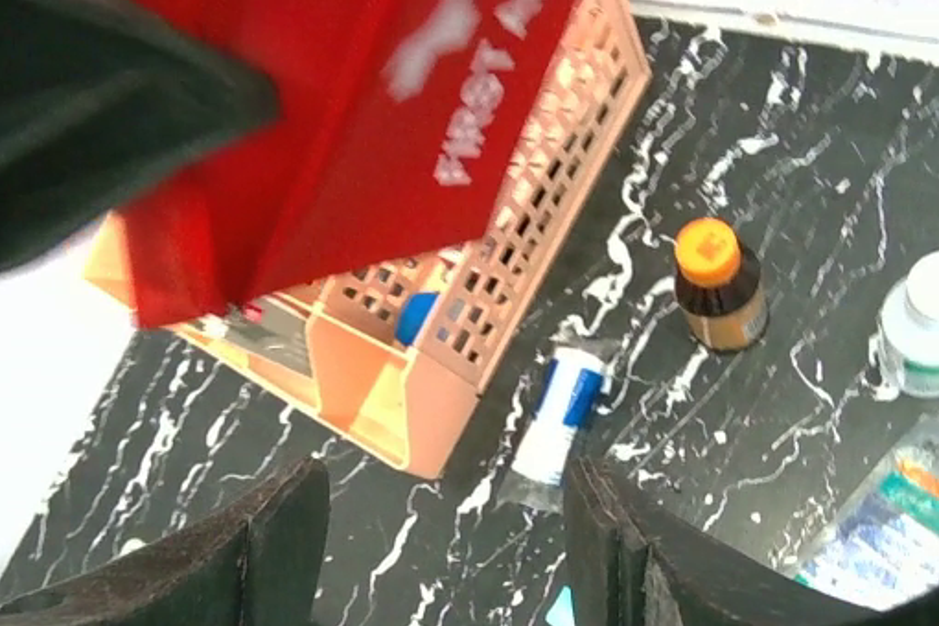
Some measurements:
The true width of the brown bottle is 4.1 centimetres.
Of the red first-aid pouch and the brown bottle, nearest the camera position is the red first-aid pouch.
